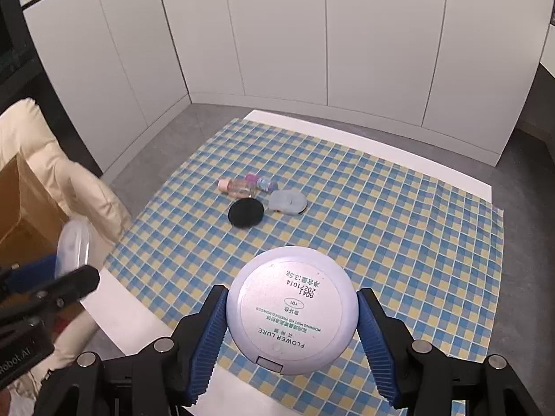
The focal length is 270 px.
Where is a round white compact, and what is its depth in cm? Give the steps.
Pixel: (291, 313)
Edges: (233, 281), (351, 340)
Span in the image = √((351 - 233)² + (340 - 281)²) = 132 px
True span ≈ 5.7 cm
Depth = focal length × true span / span in the image = 270 × 5.7 / 132 = 11.7 cm
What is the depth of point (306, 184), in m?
0.485
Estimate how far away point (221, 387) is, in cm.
30.3
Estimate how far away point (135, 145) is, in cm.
137.3
